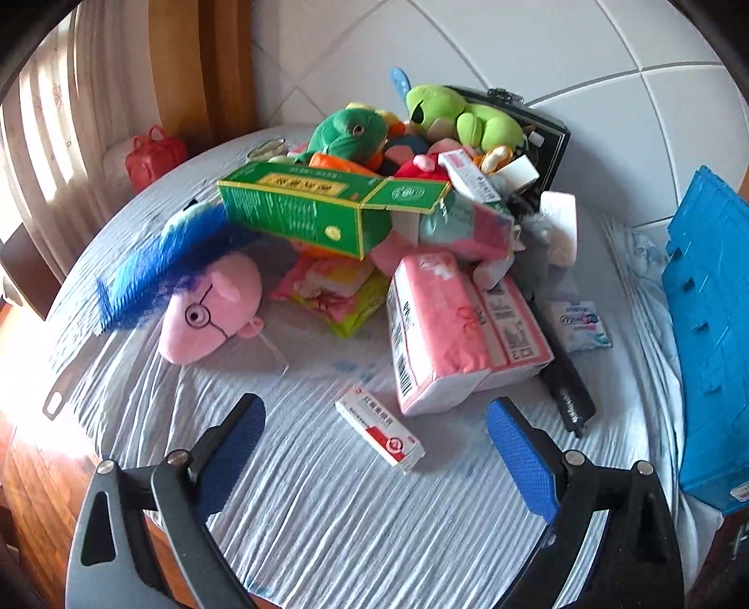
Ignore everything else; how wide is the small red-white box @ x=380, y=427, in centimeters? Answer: 3.0 centimeters
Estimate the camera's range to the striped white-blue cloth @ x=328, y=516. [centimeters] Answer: 17.8 centimeters
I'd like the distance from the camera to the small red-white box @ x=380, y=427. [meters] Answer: 0.213 meters
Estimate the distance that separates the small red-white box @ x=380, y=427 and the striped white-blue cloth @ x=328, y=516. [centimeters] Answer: 8.4 centimeters
